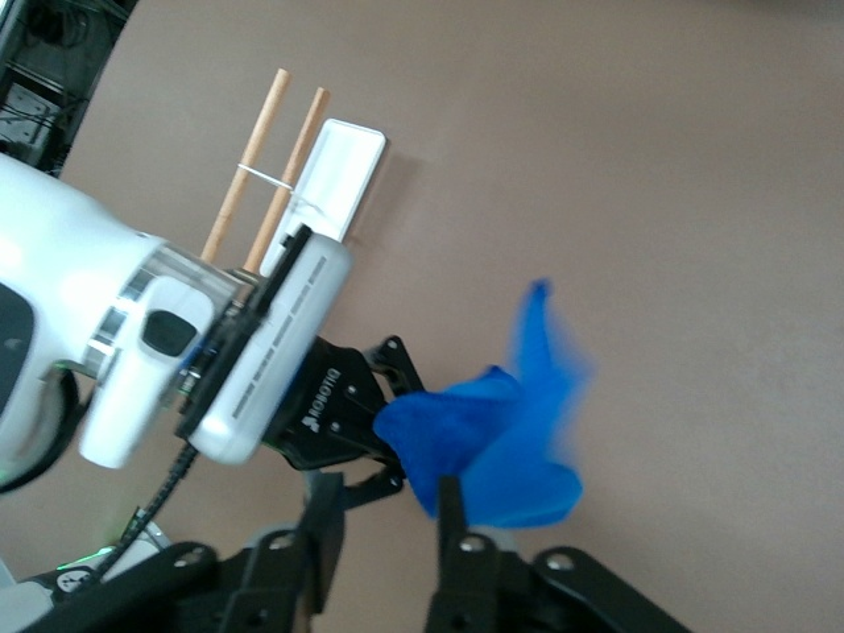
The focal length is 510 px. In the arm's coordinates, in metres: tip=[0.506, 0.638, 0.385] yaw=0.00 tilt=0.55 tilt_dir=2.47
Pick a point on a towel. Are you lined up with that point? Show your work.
Towel: pixel (496, 442)
Where the gripper would land: (580, 450)
Gap right in the picture ≈ 0.020 m, after correcting for the viewing angle (in raw pixels, the point is left of the landing spot)
Gap up in the picture ≈ 0.018 m
Picture right, in the arm's axes = (cos(yaw), sin(yaw)) = (cos(0.00), sin(0.00)) = (1.000, 0.000)
Picture up, in the arm's axes = (-sin(yaw), cos(yaw)) = (0.000, 1.000)
Move = gap right · picture right + gap up · picture up = 0.020 · (1.000, 0.000) + 0.018 · (0.000, 1.000) = (0.020, 0.018) m
Goal = tip + move = (0.506, 0.638) + (0.020, 0.018) = (0.526, 0.656) m
Distance to move = √(0.020² + 0.018²) = 0.027 m
Lined up (within 0.02 m)? 0.027 ≥ 0.02, so no
